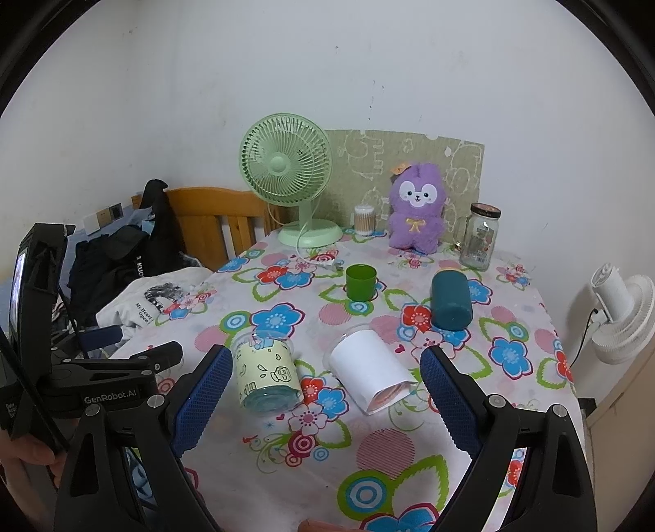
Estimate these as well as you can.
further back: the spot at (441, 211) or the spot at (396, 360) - The spot at (441, 211).
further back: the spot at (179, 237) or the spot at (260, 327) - The spot at (179, 237).
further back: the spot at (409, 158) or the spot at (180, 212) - The spot at (180, 212).
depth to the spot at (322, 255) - 57.8 cm.
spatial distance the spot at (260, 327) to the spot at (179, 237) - 84.0 cm.
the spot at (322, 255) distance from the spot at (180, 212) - 74.1 cm.
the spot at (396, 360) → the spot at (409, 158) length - 53.2 cm.
